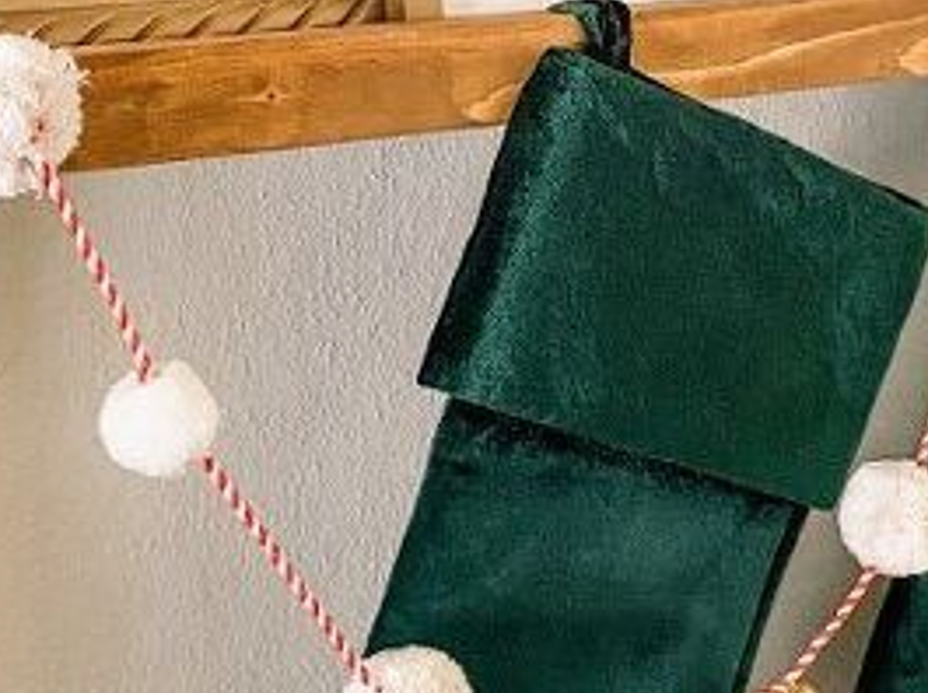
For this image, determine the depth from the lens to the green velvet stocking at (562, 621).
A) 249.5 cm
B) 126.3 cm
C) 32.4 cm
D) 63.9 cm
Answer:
B
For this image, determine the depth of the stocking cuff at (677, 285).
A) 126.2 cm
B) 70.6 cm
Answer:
A
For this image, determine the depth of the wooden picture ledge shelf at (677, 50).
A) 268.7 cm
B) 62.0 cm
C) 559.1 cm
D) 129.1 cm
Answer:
D
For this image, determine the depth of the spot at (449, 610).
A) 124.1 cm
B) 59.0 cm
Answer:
A
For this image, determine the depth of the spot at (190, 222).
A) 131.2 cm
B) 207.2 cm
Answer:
A
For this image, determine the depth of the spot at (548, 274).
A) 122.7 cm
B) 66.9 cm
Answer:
A
